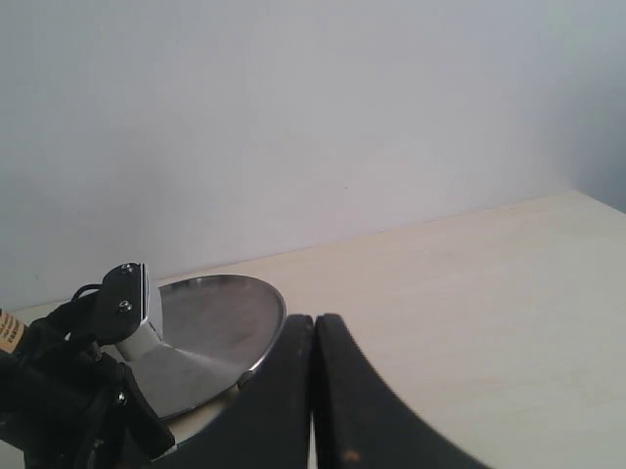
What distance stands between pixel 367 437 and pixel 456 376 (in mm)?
386

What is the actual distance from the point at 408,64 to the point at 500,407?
0.420 metres

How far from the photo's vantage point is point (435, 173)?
689mm

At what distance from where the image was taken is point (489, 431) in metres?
0.362

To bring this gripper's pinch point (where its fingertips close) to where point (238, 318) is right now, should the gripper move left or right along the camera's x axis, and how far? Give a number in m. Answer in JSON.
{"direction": "left", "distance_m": 0.087}

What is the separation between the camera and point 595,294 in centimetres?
48.9

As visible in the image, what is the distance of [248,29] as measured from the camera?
1.919 feet

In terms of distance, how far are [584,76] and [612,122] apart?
86 mm

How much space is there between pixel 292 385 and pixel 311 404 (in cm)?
1.8

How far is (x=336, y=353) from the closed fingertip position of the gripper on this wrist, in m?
0.026

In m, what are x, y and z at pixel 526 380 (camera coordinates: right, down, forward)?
(0.177, 0.136, 0.401)

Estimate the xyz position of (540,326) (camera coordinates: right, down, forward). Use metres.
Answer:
(0.216, 0.105, 0.459)

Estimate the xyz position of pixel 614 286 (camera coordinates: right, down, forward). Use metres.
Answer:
(0.308, 0.073, 0.495)

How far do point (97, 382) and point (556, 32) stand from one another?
64.3 centimetres

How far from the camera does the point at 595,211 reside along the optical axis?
653mm

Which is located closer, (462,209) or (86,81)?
(86,81)

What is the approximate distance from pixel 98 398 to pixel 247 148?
0.423 metres

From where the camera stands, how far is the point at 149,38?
1.899 ft

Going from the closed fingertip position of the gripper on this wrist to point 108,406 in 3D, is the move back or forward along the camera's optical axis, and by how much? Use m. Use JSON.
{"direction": "forward", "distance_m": 0.155}

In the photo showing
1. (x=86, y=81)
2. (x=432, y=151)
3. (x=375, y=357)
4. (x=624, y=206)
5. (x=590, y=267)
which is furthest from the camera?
(x=624, y=206)

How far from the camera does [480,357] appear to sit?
0.435 metres

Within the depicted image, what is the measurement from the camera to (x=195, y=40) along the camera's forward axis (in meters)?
0.585

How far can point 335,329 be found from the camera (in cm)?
10.6

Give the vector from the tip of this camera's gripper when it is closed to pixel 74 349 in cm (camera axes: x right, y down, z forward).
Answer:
(-13.6, 4.3, 15.7)

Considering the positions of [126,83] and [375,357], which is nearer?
[375,357]

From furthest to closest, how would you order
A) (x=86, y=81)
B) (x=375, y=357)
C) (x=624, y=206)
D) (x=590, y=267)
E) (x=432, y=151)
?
(x=624, y=206) > (x=432, y=151) > (x=86, y=81) > (x=590, y=267) > (x=375, y=357)

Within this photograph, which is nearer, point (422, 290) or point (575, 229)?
point (422, 290)
